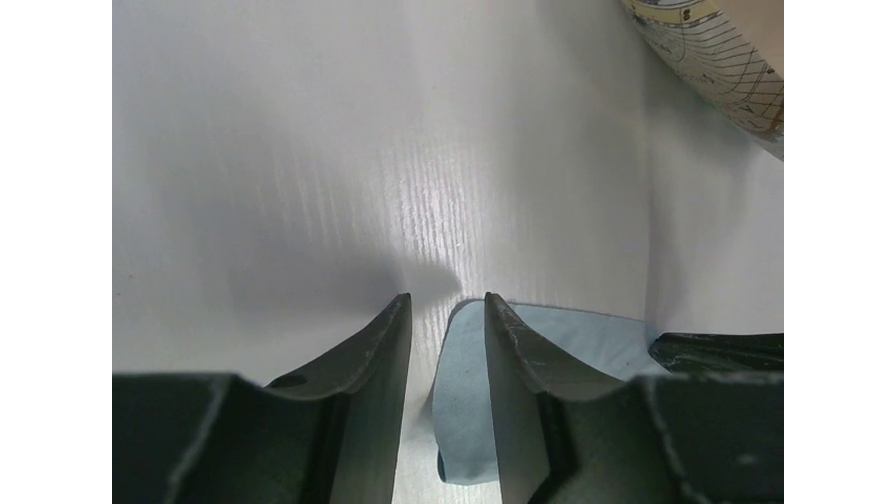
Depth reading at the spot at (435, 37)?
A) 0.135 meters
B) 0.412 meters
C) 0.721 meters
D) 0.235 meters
A) 0.135 meters
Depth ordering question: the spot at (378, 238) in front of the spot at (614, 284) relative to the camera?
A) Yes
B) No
A) Yes
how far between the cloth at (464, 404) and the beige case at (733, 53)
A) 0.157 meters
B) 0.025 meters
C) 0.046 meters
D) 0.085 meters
A) 0.157 meters
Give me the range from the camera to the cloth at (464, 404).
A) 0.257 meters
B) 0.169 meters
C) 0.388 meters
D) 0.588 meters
B) 0.169 meters
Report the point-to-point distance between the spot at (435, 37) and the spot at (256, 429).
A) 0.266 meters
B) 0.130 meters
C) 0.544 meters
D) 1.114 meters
B) 0.130 meters
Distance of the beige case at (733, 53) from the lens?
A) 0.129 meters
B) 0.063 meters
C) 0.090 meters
A) 0.129 meters
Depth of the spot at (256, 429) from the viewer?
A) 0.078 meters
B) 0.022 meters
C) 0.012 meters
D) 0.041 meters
D) 0.041 meters
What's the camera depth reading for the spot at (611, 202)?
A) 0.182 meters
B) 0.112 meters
A) 0.182 meters
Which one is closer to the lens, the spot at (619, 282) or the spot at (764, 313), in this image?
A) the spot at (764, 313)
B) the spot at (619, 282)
B) the spot at (619, 282)
